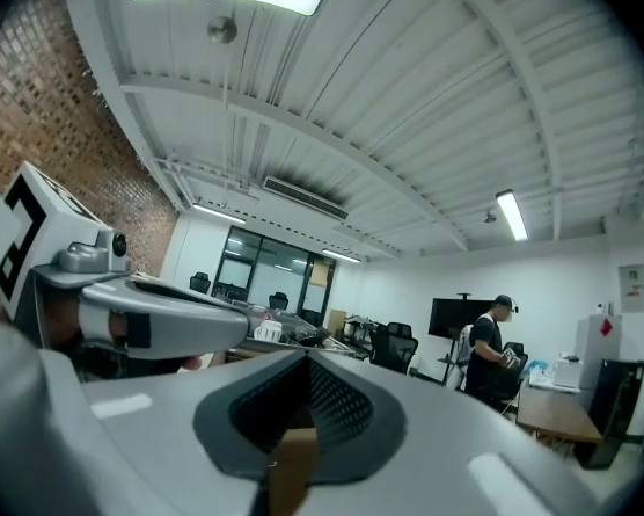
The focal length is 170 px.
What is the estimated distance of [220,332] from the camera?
0.096 m

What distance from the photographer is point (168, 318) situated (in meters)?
0.069

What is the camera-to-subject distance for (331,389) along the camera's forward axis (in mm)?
83

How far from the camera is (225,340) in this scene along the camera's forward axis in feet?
0.327
